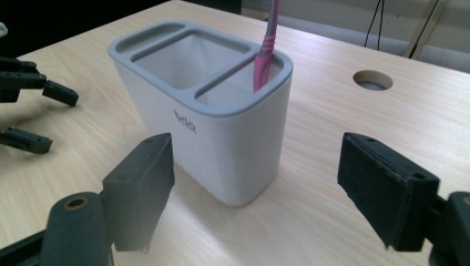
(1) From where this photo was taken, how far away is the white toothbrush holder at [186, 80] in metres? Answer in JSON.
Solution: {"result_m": 0.259}
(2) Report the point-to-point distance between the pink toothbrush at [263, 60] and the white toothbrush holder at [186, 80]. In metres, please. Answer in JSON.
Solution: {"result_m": 0.119}
